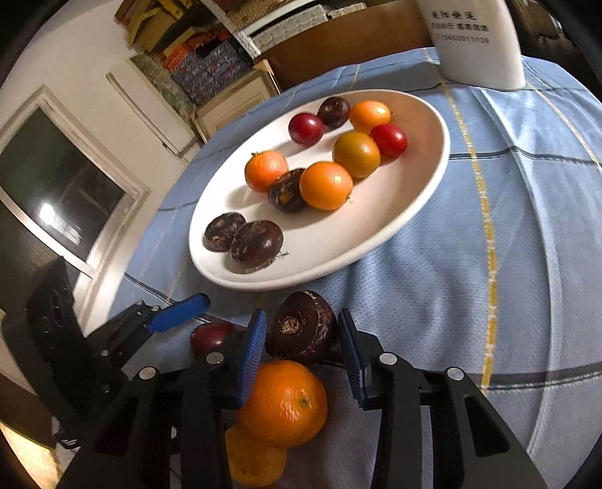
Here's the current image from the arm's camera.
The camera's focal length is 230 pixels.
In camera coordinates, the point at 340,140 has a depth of 157 millimetres.
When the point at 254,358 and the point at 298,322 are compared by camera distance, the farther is the point at 298,322.
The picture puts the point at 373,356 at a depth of 80 millimetres.
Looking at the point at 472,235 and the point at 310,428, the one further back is the point at 472,235.
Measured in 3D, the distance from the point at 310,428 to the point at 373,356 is 47 millimetres.
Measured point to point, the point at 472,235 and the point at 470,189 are 40 millimetres apart.
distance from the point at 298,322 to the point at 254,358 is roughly 39 millimetres
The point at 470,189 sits 128 millimetres from the camera.
